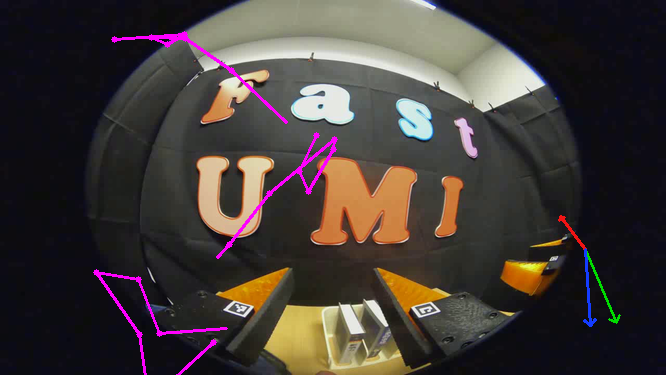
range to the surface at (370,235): 536 millimeters
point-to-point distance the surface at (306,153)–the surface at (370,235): 373 millimeters
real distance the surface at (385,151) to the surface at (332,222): 331 millimeters
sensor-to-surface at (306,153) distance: 514 millimeters
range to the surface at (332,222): 512 millimeters
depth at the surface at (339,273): 545 millimeters
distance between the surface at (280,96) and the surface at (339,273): 792 millimeters
